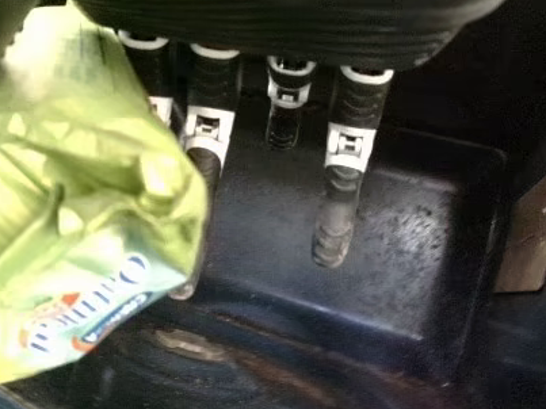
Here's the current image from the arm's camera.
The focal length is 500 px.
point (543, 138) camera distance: 230 mm
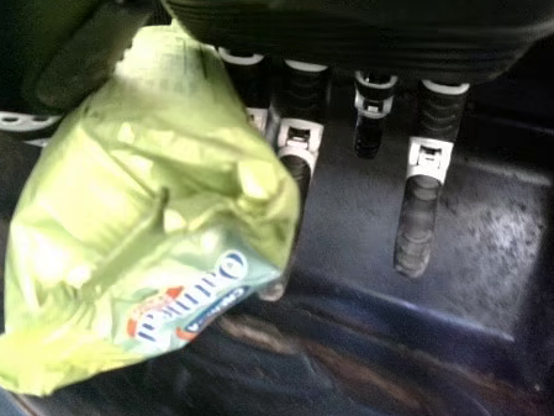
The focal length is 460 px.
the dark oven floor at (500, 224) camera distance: 304 mm
